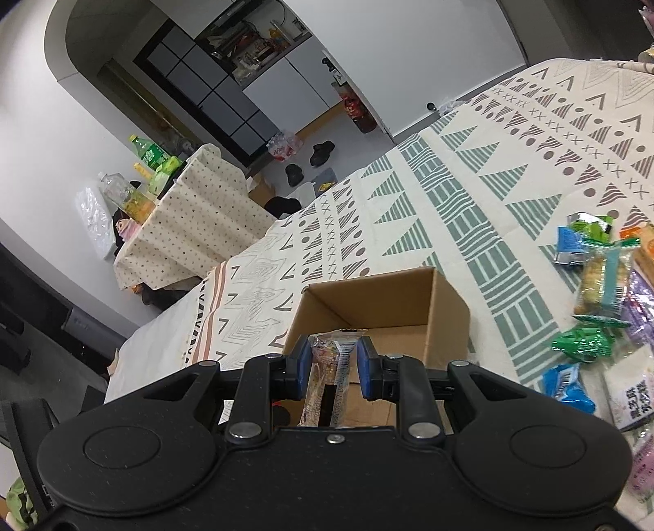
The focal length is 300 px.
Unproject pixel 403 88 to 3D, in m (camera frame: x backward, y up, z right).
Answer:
(-1.284, 0.886, 0.334)

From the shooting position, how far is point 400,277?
0.843 ft

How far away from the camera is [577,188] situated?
0.898 ft

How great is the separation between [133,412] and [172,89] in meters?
3.543

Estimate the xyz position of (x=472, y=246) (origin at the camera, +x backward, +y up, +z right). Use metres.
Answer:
(-0.345, 0.027, 0.167)

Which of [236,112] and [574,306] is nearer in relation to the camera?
[574,306]

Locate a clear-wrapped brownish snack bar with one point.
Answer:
[327,376]

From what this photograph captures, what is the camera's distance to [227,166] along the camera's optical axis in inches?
38.38

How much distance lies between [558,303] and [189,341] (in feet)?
2.454

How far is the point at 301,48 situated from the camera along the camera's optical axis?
2.017m

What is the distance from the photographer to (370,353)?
10.8 cm

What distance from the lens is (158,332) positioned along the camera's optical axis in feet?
2.861

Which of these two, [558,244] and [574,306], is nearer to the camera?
[574,306]

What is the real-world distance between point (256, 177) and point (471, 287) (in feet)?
6.797

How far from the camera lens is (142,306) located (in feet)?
4.956

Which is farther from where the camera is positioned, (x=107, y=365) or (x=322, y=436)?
(x=107, y=365)

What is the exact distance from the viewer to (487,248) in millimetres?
327

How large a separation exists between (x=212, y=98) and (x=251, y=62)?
2.282ft
